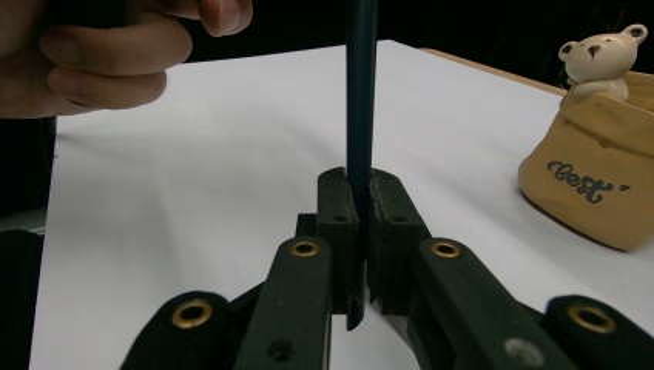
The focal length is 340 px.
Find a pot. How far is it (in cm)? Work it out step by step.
Position in the image: (597, 178)
Endpoints: (586, 39), (586, 235)
Span in pixels = 235 - 39 = 196 px
Real span: about 10.5 cm
Depth = focal length * real span / span in pixels = 340 * 10.5 / 196 = 18.2 cm
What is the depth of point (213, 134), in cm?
28.7
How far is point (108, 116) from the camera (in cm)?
31.0
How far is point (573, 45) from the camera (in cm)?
18.0
